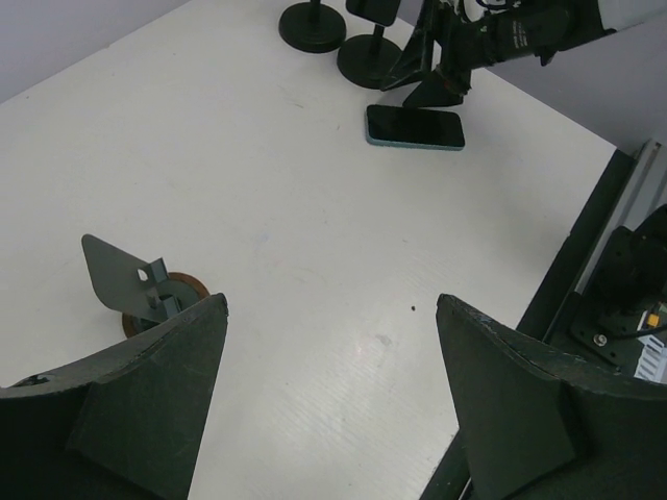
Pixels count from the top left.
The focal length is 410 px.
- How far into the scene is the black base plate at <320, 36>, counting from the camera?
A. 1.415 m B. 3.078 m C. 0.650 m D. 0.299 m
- C
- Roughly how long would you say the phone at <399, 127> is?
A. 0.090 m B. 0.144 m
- B
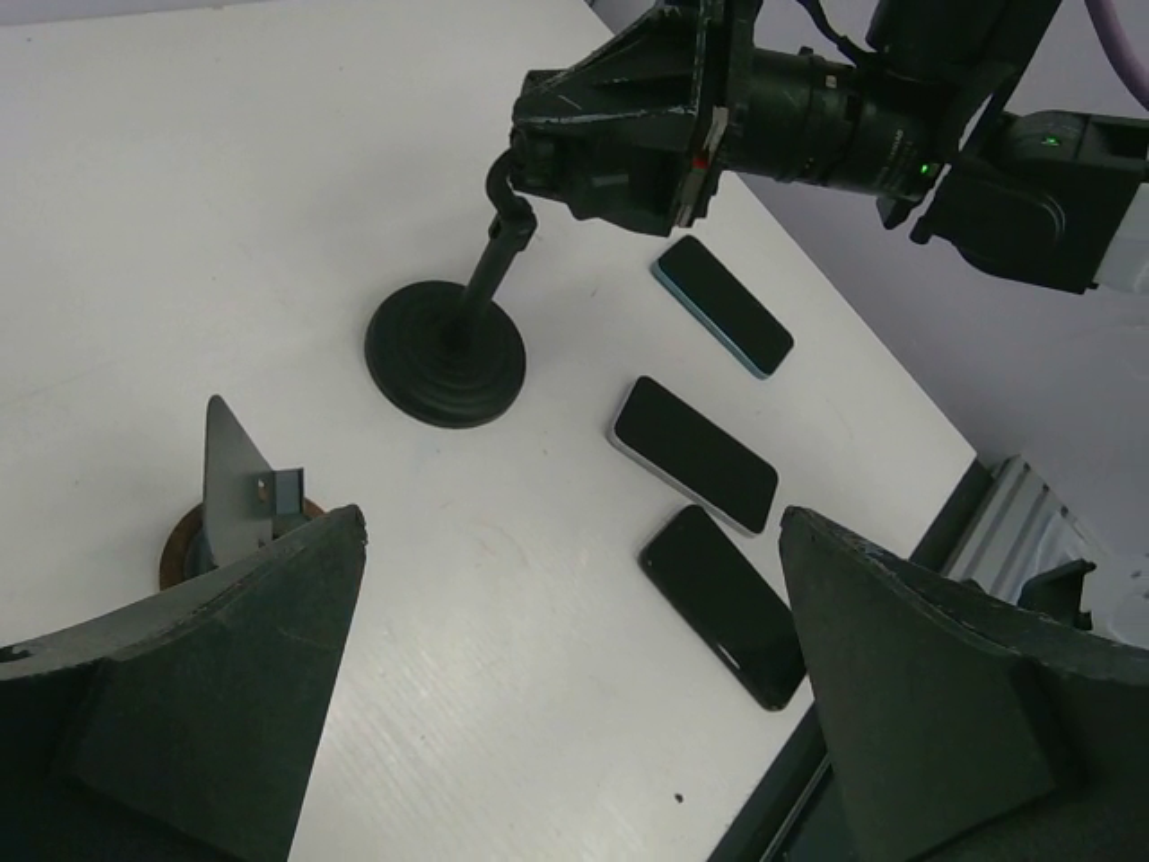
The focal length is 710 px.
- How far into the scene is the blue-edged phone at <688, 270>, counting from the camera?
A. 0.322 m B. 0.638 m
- B
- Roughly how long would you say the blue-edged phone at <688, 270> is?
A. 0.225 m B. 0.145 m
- B
